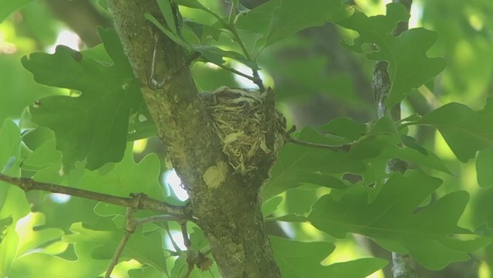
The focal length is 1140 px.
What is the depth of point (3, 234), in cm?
97.4
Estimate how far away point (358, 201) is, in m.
0.958
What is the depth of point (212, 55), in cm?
82.8
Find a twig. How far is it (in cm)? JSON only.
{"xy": [240, 43], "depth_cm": 88.5}
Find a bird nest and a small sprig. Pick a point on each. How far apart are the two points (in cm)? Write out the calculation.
Bird nest: pixel (246, 127), depth ≈ 94.2 cm
Small sprig: pixel (315, 144), depth ≈ 93.8 cm
Offset across the image ≈ 5.8 cm
Depth offset = 94.2 - 93.8 = 0.4 cm
Distance = √(offset across the image² + depth offset²) = √(5.8² + 0.4²) = 5.8 cm
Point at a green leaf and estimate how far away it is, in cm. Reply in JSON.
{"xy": [401, 220], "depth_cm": 96.1}
